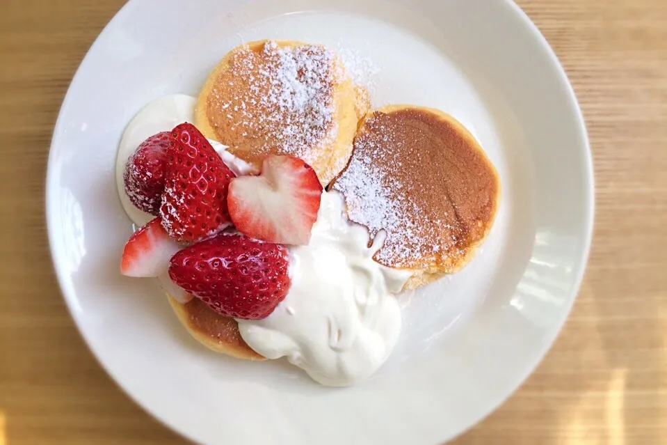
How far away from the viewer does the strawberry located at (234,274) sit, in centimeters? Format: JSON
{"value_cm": 24.8}
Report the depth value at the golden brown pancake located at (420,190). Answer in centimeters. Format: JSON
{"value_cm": 28.4}
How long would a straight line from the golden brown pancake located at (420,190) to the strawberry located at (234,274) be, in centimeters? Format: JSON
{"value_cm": 9.5}
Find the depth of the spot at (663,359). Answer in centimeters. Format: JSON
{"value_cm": 30.6}
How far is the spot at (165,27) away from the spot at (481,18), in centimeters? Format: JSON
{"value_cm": 15.6}
